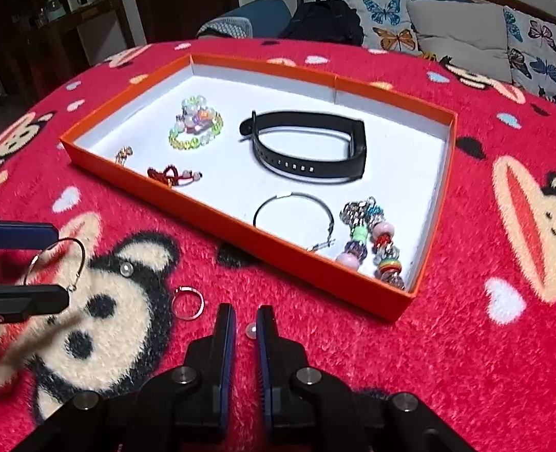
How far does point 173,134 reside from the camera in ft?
0.84

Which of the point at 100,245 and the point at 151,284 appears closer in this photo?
the point at 151,284

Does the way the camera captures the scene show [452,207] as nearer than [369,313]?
No

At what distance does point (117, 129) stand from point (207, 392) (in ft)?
0.94

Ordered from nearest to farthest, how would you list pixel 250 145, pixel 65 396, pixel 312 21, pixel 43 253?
pixel 65 396
pixel 43 253
pixel 250 145
pixel 312 21

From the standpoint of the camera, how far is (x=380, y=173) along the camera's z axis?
218 millimetres

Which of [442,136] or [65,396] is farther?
[442,136]

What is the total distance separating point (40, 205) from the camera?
217mm

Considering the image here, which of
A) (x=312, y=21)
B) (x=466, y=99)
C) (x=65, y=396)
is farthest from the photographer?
(x=312, y=21)

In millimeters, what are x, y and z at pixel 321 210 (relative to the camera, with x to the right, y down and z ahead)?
(27, -10, 196)

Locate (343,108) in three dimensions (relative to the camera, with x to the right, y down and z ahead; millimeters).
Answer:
(63, -109, 276)

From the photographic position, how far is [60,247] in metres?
0.18

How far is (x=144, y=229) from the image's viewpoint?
0.631ft

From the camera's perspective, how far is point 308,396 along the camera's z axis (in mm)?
74

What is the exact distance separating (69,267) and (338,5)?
156.0 centimetres

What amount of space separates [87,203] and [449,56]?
5.407ft

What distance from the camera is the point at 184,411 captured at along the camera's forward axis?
0.06 m

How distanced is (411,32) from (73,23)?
2132 millimetres

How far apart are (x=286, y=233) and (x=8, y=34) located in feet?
15.63

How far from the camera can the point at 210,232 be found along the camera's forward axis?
185mm

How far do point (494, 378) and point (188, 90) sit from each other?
0.37 m

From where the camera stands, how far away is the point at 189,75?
338mm

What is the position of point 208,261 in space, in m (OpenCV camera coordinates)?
(-0.039, 0.020, 0.175)
